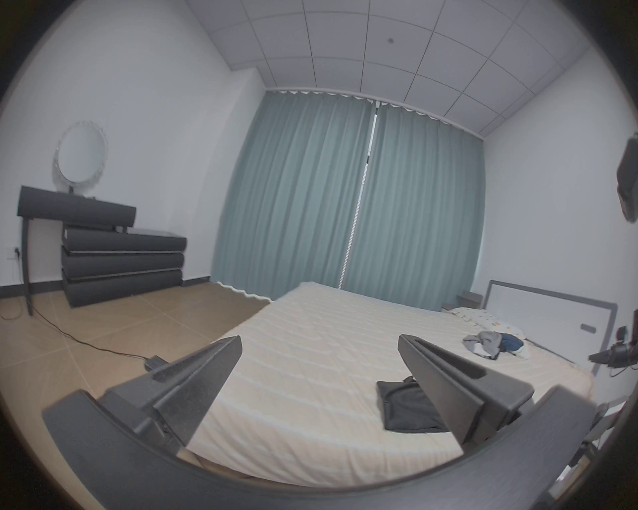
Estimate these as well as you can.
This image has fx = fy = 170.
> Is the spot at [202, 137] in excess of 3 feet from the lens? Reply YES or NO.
YES
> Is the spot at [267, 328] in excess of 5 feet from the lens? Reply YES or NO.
NO
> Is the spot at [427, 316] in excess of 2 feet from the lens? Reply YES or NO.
YES
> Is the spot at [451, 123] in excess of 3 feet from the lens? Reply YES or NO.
YES
